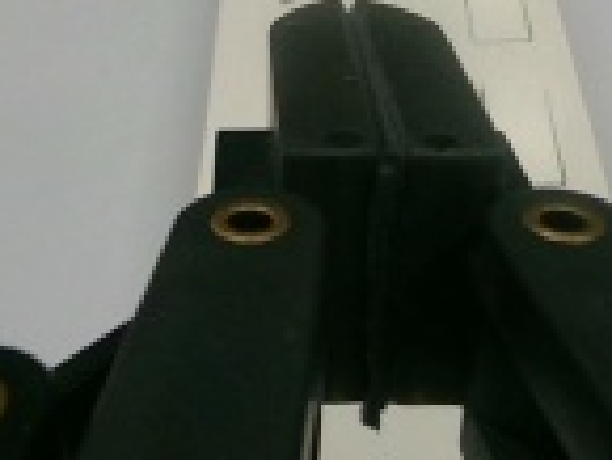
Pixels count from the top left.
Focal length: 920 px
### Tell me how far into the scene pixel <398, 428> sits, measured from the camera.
Approximately 16.2 centimetres

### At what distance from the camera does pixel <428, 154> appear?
Approximately 8.4 centimetres

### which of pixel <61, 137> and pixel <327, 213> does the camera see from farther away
Pixel <61, 137>

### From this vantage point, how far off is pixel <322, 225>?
Approximately 7.9 centimetres

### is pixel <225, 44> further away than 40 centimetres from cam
No

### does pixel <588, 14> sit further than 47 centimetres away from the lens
No

